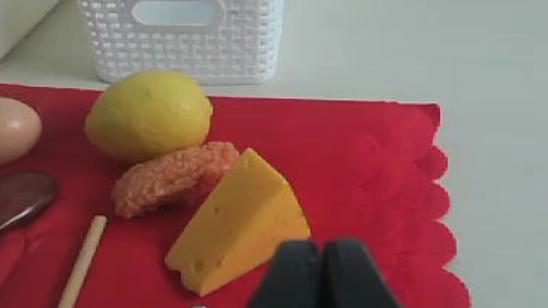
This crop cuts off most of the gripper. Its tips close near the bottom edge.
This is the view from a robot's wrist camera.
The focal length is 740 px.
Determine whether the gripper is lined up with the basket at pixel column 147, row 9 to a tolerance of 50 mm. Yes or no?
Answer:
No
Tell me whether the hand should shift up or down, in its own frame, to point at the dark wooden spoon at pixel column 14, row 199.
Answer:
Down
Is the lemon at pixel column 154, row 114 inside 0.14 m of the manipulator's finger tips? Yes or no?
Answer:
No
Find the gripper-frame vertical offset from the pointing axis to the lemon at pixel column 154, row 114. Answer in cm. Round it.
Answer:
8 cm down
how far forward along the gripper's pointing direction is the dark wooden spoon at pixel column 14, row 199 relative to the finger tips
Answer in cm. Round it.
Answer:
25 cm
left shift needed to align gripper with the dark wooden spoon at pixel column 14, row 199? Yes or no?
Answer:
Yes
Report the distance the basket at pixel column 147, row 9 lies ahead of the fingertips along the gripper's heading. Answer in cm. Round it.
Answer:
38 cm
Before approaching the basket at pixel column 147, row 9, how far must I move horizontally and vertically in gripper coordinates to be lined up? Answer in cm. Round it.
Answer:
11 cm to the left, 5 cm down
